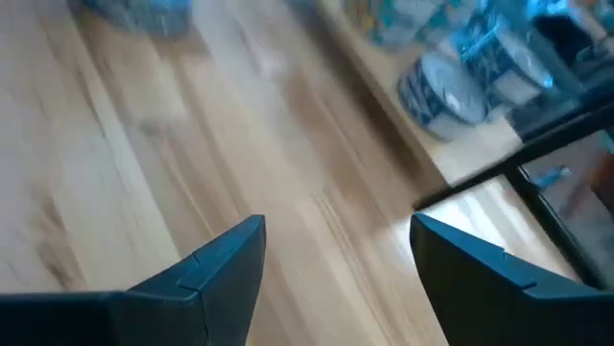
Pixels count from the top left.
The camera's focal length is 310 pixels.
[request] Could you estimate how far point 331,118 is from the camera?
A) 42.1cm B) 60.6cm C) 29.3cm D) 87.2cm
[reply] C
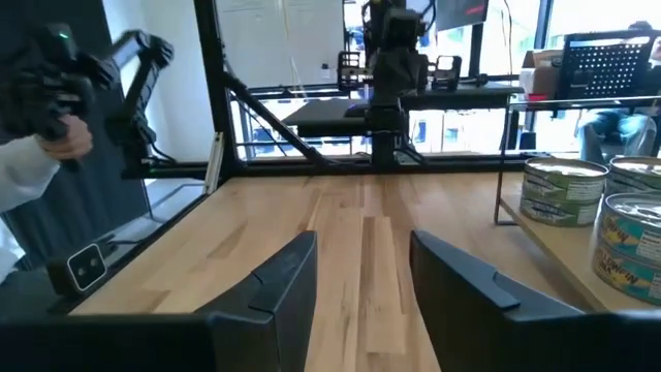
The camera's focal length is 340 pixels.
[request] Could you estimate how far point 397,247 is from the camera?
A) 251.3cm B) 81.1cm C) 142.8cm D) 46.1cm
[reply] D
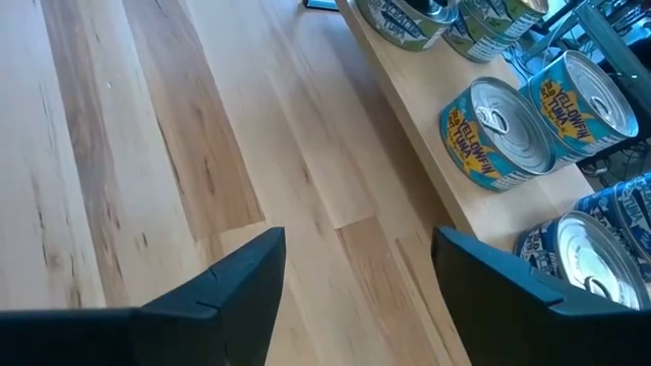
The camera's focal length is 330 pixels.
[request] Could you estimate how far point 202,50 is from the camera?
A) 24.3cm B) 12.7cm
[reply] A
